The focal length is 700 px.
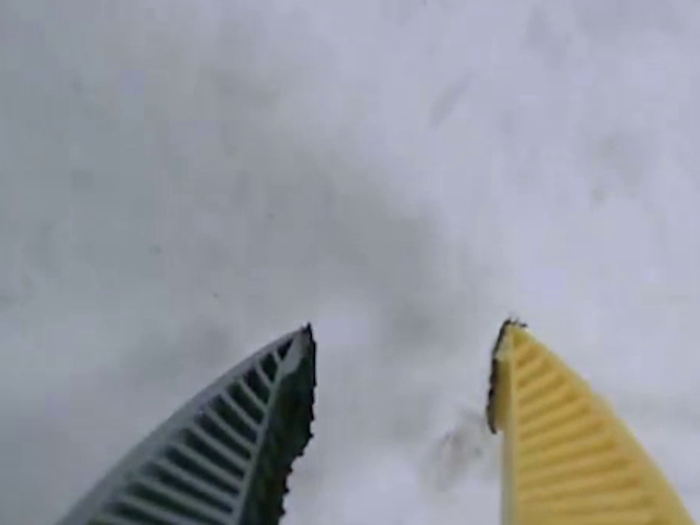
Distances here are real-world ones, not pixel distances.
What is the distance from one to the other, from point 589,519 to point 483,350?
0.062 meters

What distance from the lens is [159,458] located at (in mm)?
97

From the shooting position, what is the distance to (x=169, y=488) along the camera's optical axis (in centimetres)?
9.3

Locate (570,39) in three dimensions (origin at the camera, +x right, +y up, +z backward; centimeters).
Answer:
(4.2, 4.3, -13.4)

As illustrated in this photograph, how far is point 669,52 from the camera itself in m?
0.134

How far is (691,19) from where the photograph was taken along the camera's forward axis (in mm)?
132

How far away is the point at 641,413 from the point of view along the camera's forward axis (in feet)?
0.496

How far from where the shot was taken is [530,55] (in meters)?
0.135

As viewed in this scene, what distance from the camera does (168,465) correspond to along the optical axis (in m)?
0.096

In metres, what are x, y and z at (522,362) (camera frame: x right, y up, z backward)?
(0.029, -0.017, -0.117)

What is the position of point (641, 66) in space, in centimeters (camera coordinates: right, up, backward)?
(5.6, 3.8, -13.4)

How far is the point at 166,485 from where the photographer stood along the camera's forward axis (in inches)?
3.68

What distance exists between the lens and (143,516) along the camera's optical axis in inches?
3.55
